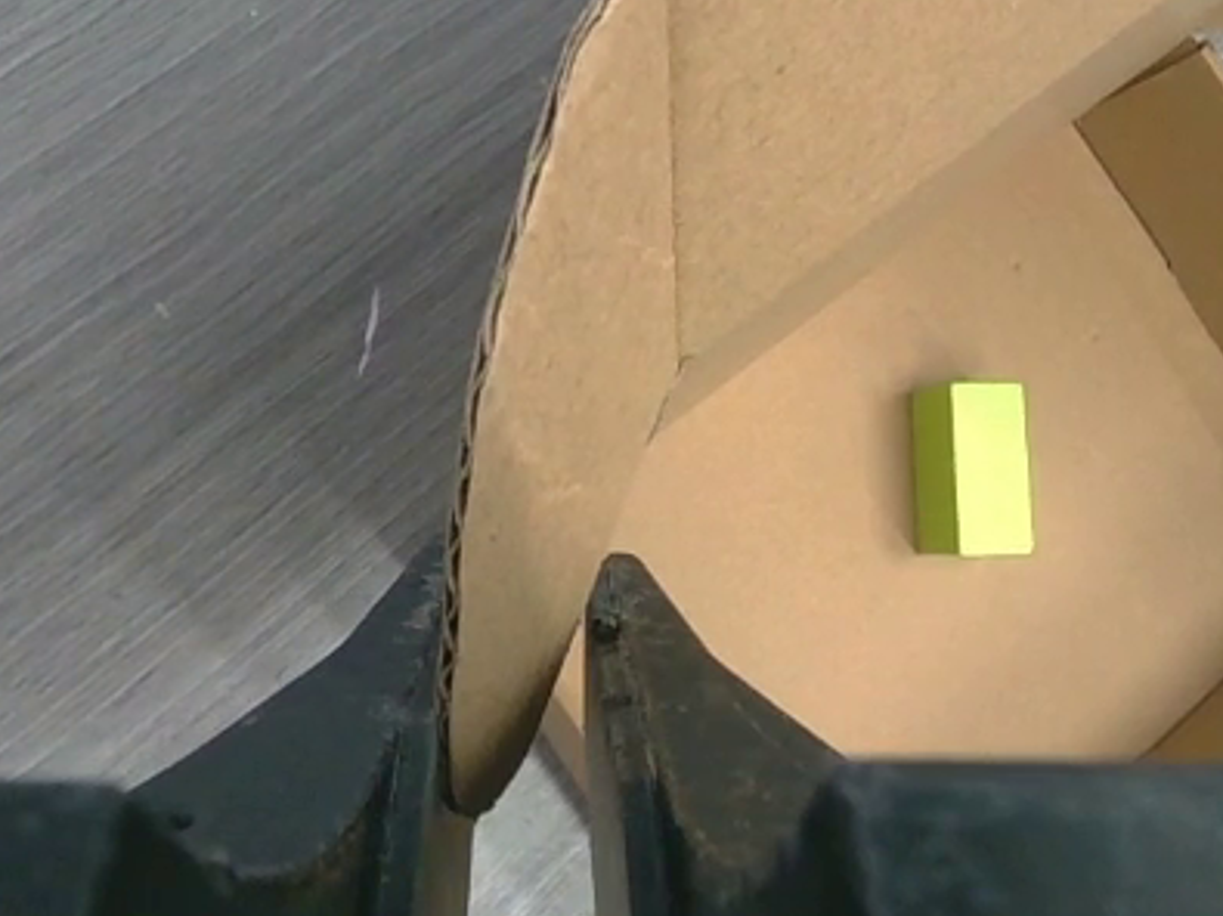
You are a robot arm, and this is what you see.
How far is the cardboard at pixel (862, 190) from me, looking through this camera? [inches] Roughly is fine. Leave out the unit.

5

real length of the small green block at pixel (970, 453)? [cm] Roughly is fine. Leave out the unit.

5

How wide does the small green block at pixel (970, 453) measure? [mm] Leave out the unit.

32

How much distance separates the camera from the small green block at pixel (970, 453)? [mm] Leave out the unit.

388

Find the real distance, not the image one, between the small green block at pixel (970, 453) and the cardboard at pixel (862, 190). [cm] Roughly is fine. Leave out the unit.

28

